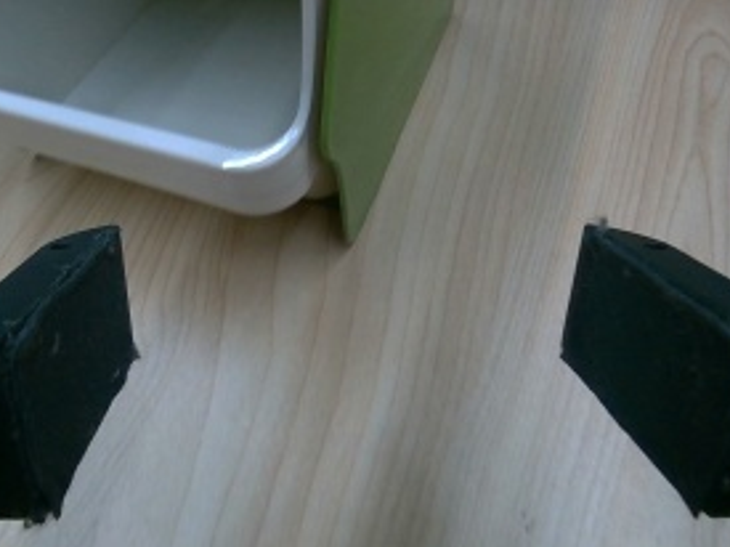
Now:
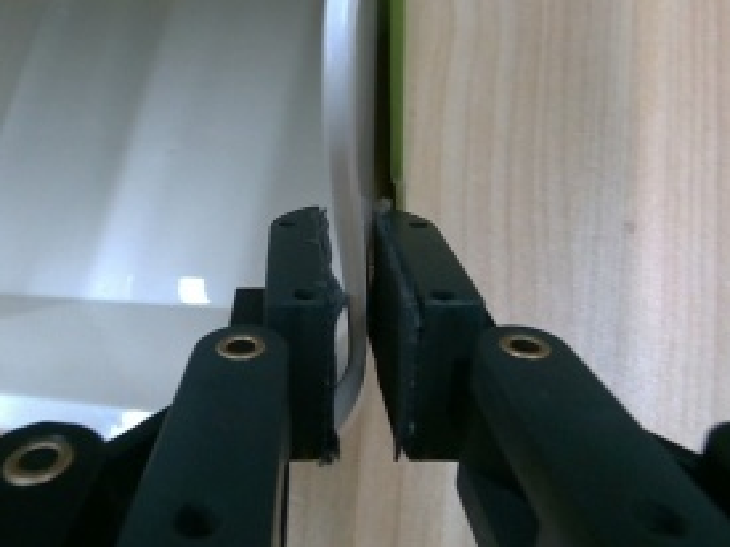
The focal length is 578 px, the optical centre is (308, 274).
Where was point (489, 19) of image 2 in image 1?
[476, 86]
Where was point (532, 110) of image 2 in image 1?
[495, 158]
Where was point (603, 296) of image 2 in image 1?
[522, 304]
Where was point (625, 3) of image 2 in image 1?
[587, 90]
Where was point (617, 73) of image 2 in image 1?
[569, 140]
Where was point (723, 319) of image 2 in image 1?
hidden
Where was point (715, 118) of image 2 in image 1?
[640, 185]
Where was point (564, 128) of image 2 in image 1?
[518, 175]
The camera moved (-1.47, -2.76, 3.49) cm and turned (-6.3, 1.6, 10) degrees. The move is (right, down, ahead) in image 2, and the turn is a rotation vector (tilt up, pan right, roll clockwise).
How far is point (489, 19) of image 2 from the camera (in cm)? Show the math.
In image 1: (476, 86)
Lens distortion: small
Without the rotation = (476, 86) rotated by (6.3, -1.6, -10) degrees = (424, -12)
Shift in x = 424 - 489 = -65 px
Pixels from centre = 424 - 308 = 116 px
Depth = (focal length · move right - pixels from centre · move ahead) / shift = (578 · (-1.47) - 116 · 3.49) / (-65) = (-849.66 - 404.84) / (-65) = -1254.5 / (-65) = 19.3 cm
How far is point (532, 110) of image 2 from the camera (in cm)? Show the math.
In image 1: (495, 158)
Lens distortion: small
Without the rotation = (495, 158) rotated by (6.3, -1.6, -10) degrees = (454, 61)
Shift in x = 454 - 532 = -78 px
Pixels from centre = 454 - 308 = 146 px
Depth = (focal length · move right - pixels from centre · move ahead) / shift = (578 · (-1.47) - 146 · 3.49) / (-78) = (-849.66 - 509.54) / (-78) = -1359.2 / (-78) = 17.4 cm
